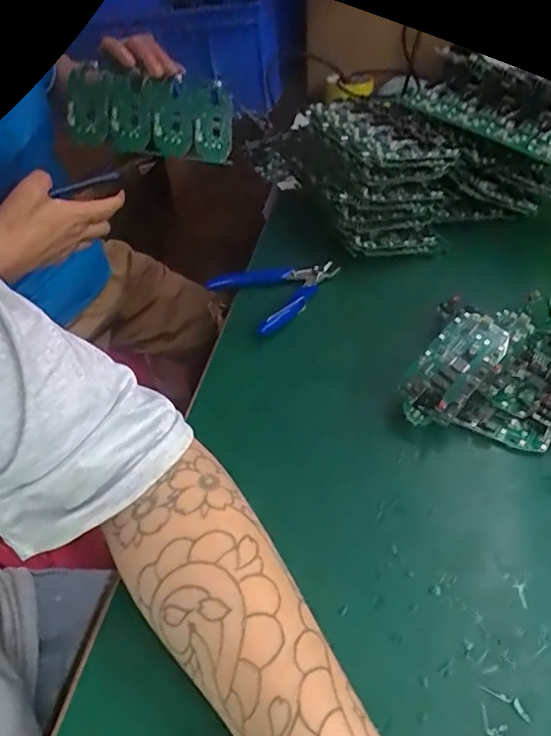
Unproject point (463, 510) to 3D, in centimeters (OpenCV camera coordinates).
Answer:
(11.7, 8.9, 34.2)

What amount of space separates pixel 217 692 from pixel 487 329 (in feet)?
0.974

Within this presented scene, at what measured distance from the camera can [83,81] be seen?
2.053 ft

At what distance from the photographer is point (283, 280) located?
1.771 feet

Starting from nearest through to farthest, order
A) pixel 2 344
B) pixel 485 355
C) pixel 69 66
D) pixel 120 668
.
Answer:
pixel 2 344
pixel 120 668
pixel 485 355
pixel 69 66

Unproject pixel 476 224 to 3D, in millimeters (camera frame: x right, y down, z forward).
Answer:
(222, -158, 605)

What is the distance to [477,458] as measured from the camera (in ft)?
1.218

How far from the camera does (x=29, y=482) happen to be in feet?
0.872

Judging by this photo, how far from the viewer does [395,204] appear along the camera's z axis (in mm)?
552

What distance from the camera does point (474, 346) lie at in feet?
1.295

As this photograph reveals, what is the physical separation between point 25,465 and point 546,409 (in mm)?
325

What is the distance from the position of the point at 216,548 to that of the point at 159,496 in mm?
41

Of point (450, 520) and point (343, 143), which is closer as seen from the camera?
point (450, 520)

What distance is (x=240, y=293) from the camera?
0.531 m

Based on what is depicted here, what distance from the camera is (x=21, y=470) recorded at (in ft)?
0.841

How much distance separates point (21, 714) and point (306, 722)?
21.6 centimetres

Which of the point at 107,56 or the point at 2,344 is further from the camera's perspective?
the point at 107,56

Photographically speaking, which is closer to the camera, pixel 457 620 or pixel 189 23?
pixel 457 620

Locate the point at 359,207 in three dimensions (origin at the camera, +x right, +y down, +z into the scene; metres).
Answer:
(0.081, -0.154, 0.528)

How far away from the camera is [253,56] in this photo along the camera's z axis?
3.009ft

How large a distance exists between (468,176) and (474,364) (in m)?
0.278

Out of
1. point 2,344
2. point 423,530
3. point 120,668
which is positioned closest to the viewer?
point 2,344

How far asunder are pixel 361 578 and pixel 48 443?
185mm
